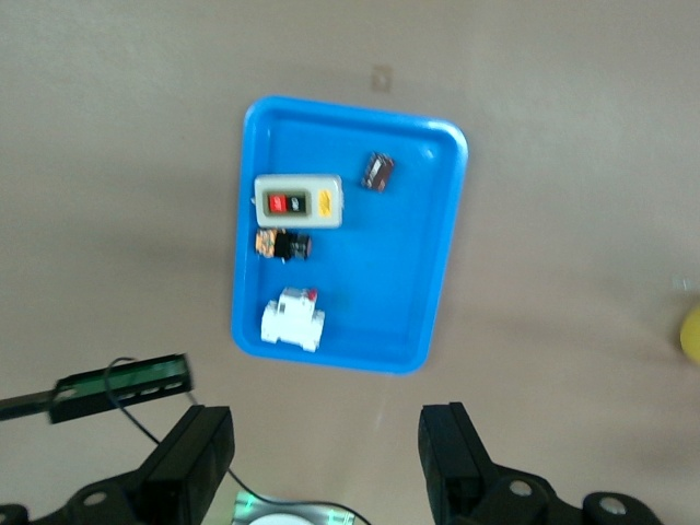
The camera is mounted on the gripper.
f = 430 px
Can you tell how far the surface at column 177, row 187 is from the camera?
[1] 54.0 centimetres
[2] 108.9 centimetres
1
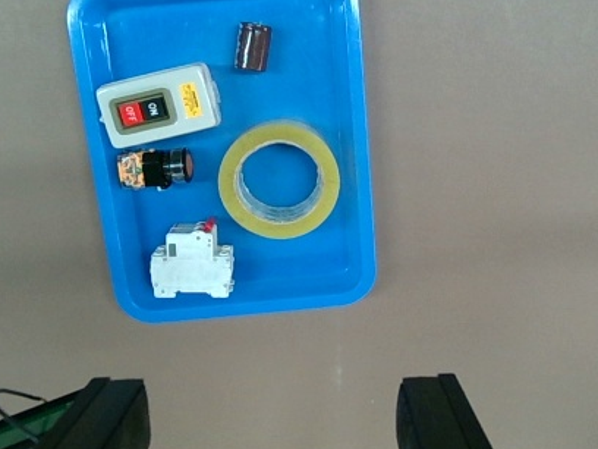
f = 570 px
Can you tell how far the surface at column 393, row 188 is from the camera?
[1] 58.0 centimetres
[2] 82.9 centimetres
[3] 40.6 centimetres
1
